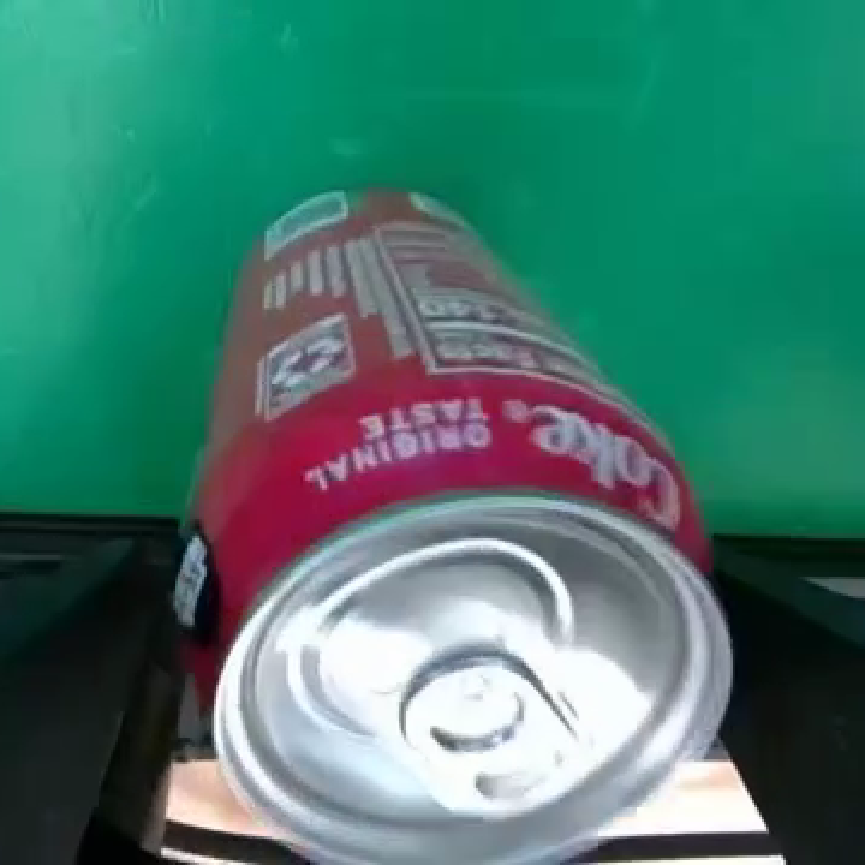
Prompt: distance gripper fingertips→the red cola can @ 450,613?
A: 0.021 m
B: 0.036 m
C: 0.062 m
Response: B: 0.036 m

